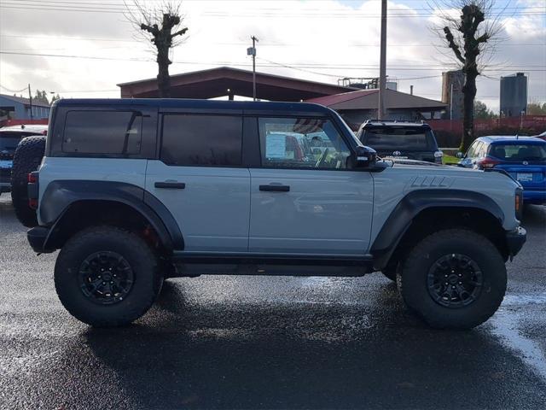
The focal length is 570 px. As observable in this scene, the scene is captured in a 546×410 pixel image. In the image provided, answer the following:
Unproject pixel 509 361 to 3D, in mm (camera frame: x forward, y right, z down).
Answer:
(4582, 1894, 1252)

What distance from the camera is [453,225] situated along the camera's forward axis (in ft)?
17.9

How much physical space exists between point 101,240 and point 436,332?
10.3ft

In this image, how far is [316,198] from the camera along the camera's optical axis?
16.7ft

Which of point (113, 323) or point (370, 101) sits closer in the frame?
point (113, 323)

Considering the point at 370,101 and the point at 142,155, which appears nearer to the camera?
the point at 142,155

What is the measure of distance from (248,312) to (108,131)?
223cm

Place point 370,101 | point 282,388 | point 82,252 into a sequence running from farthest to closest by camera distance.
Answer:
point 370,101 > point 82,252 > point 282,388

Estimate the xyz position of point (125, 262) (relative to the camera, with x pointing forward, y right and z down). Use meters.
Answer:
(5.11, -1.31, 0.51)

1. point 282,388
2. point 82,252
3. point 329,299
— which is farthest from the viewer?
point 329,299

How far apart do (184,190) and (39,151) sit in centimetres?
167

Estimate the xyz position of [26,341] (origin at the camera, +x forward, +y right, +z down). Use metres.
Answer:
(4.93, -2.13, 1.17)

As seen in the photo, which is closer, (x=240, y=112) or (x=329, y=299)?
(x=240, y=112)

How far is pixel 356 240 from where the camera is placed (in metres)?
5.20

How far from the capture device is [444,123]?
39.1 m

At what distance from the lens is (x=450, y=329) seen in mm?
5246

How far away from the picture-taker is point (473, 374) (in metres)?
4.34

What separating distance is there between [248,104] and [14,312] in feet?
10.2

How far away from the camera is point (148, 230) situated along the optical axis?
5.30 meters

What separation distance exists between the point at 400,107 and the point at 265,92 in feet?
40.6

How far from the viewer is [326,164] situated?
5227 millimetres

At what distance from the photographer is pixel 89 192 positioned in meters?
5.00

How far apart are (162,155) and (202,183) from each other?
45cm
